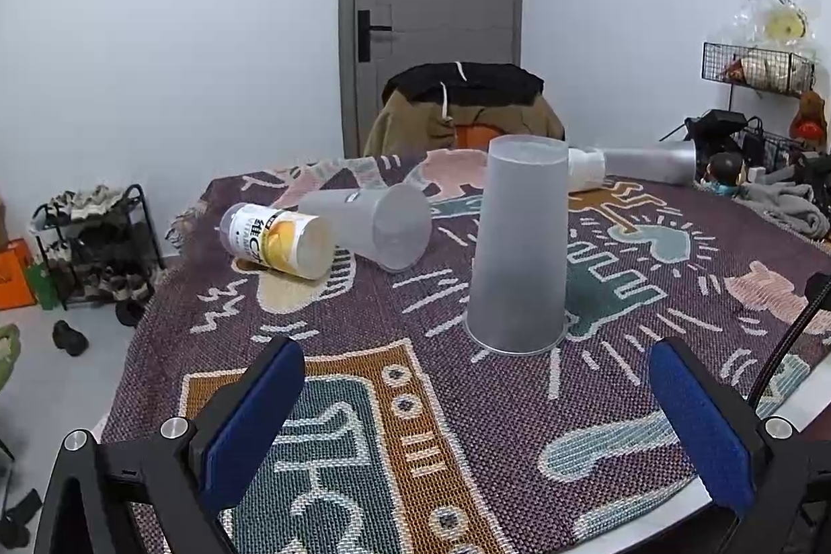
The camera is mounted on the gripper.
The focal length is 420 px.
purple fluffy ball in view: N
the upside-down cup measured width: 0.063 meters
